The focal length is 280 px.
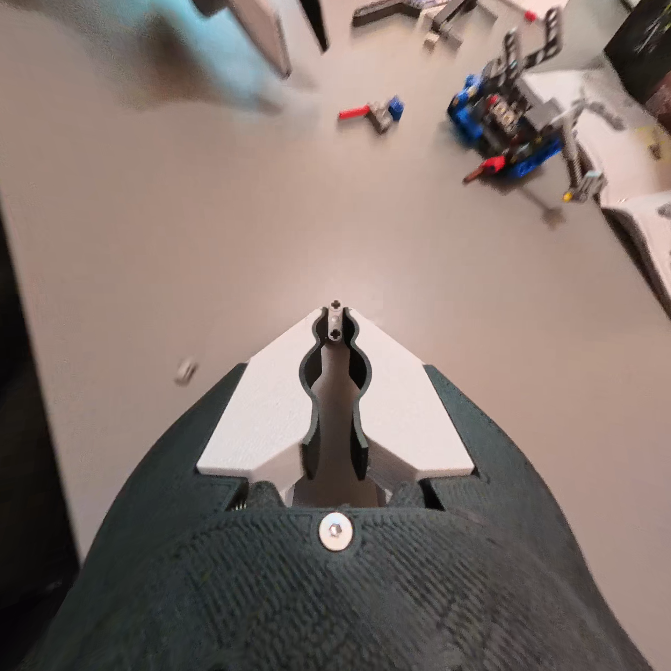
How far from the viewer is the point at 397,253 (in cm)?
17.5

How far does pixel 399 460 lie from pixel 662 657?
0.201 metres

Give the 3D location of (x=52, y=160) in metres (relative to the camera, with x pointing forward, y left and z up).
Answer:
(0.154, 0.155, 0.096)

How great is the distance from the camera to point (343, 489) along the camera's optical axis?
0.438 ft

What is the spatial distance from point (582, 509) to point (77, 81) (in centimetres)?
37.7

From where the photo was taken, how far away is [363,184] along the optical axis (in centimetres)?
18.5

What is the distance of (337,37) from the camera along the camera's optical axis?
219 millimetres

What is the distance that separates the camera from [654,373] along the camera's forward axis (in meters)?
0.180

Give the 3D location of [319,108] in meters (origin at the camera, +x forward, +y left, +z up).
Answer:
(0.197, 0.011, 0.159)

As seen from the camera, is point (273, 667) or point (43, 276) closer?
point (273, 667)

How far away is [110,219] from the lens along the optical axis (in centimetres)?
15.1

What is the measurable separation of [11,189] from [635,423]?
37.0cm

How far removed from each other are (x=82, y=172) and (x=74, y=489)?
161 mm

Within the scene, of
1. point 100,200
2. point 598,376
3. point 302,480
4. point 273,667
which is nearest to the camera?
point 273,667

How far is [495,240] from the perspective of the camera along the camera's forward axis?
19.0 centimetres

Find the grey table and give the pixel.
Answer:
(217,236)

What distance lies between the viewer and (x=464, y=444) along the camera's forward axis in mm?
69
